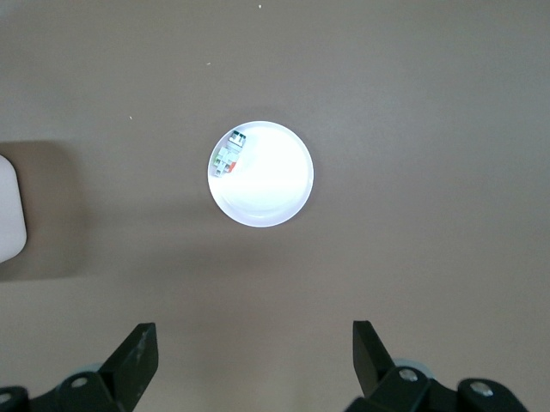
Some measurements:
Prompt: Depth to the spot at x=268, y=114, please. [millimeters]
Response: 580 millimeters

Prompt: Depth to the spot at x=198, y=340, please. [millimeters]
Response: 641 millimeters

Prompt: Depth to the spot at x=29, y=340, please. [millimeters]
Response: 648 millimeters

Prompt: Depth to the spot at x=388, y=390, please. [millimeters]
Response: 98 millimeters

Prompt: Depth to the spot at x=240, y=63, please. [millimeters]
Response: 569 millimeters

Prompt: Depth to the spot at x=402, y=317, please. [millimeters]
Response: 626 millimeters

